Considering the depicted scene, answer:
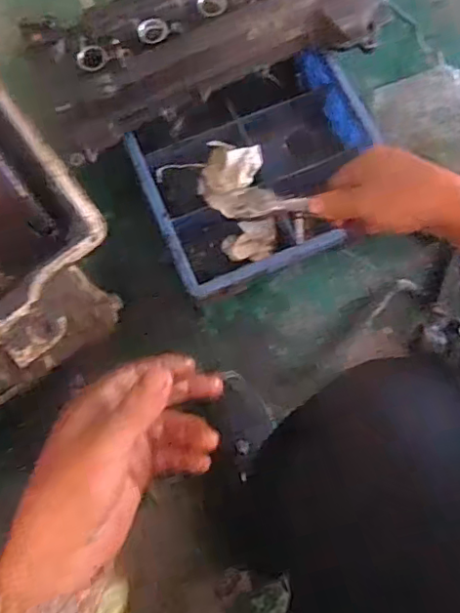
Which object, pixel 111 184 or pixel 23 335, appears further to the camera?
pixel 111 184

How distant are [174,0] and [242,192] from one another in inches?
10.45

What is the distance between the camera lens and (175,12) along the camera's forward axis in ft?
2.25

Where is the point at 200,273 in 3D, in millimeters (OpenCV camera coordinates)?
(-44, -49, 769)

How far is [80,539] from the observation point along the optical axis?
0.30 meters

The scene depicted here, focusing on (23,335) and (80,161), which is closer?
(23,335)

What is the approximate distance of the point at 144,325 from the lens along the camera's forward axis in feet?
2.51

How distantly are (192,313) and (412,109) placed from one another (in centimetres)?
46.5

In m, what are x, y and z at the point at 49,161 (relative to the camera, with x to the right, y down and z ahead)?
(-0.093, -0.075, 0.271)

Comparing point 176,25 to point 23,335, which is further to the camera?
point 176,25

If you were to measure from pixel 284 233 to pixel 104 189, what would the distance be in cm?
25.4

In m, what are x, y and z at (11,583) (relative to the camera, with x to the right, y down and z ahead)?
(-0.112, 0.139, 0.287)

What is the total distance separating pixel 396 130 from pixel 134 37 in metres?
0.44

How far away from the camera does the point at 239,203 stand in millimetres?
736

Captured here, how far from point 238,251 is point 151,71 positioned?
10.40 inches

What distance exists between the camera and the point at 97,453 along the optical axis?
0.996 ft

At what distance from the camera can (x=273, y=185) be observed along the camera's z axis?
78.3cm

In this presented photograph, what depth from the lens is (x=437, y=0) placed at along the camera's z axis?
2.895ft

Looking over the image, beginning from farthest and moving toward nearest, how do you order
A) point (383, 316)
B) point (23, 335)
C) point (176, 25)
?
point (383, 316), point (176, 25), point (23, 335)

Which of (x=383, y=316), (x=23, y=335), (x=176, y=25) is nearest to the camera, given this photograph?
(x=23, y=335)

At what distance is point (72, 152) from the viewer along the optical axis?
69.7cm

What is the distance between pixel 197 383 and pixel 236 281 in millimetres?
412

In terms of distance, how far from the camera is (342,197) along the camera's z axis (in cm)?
44.3
